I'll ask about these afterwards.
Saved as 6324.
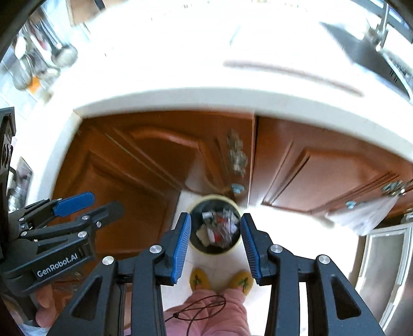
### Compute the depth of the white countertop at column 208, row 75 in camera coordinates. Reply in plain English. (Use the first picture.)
The z-distance from the camera to the white countertop at column 208, row 75 is 0.153 m.

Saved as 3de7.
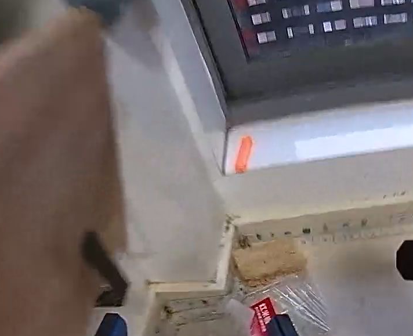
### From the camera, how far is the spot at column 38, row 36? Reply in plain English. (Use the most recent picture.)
The spot at column 38, row 36 lies at roughly 0.194 m from the camera.

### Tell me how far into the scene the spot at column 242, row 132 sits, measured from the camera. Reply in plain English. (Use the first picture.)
The distance from the camera to the spot at column 242, row 132 comes out to 0.215 m.

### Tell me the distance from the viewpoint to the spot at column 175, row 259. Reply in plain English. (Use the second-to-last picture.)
The spot at column 175, row 259 is at a depth of 0.072 m.

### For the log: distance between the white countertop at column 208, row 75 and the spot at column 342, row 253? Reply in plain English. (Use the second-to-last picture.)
A string stretched from the white countertop at column 208, row 75 to the spot at column 342, row 253 would measure 0.948 m.

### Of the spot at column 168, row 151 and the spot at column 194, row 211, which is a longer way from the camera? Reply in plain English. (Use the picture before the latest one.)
As for the spot at column 168, row 151 and the spot at column 194, row 211, the farther away is the spot at column 194, row 211.

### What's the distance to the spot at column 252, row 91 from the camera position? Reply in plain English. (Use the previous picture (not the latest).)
The camera is separated from the spot at column 252, row 91 by 0.143 m.

